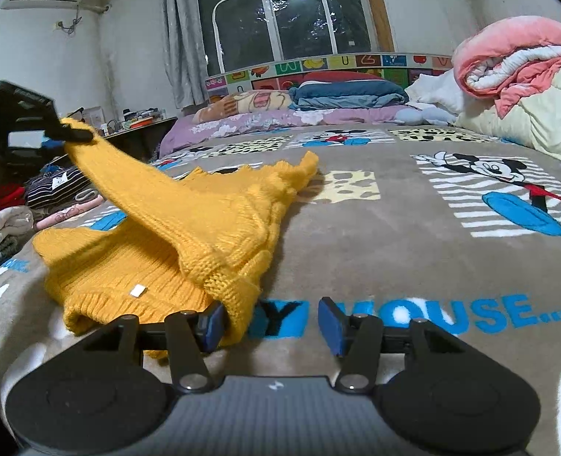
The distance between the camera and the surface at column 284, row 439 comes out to 3.9 cm.
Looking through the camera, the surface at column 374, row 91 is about 119.0 cm away.
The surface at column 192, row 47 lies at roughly 159.2 cm from the camera.
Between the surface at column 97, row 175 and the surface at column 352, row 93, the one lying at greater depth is the surface at column 352, row 93.
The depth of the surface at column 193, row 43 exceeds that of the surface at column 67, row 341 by 142.6 cm.
